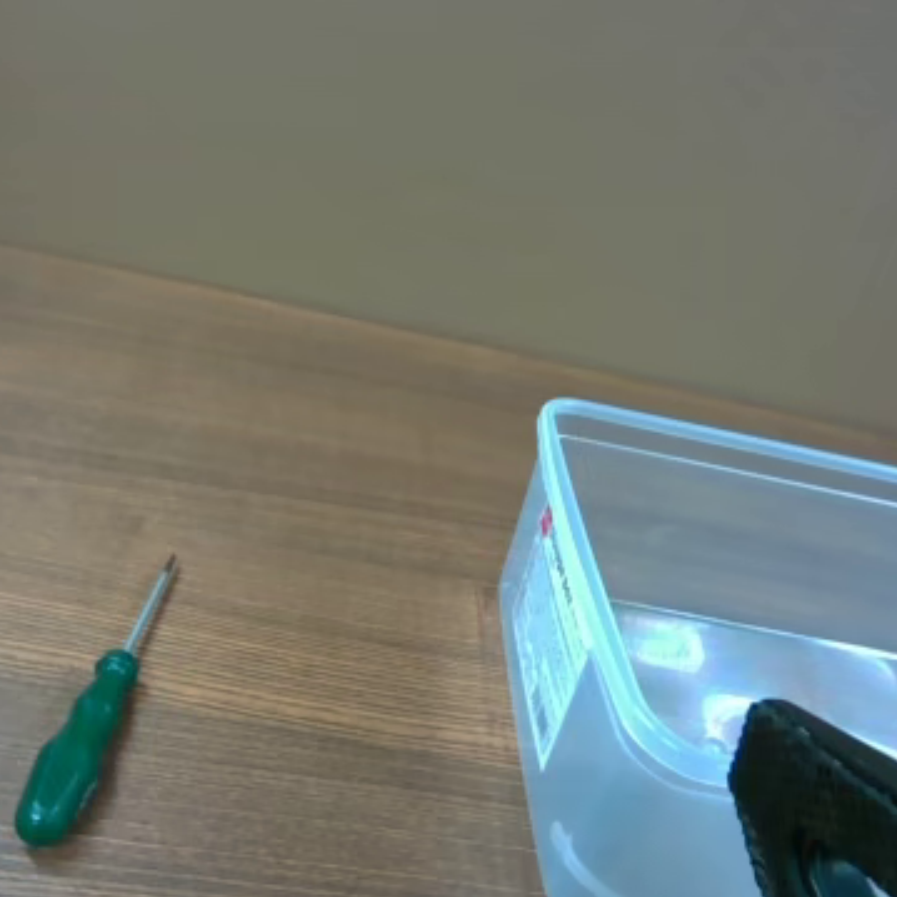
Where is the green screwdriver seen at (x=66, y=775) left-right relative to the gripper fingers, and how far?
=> 8.9 centimeters to the left
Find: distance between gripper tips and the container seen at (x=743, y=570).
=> 33.6 centimeters
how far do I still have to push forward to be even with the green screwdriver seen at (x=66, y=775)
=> 10.6 centimeters
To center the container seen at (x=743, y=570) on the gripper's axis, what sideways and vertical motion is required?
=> 18.0 centimeters to the right; 14.4 centimeters down
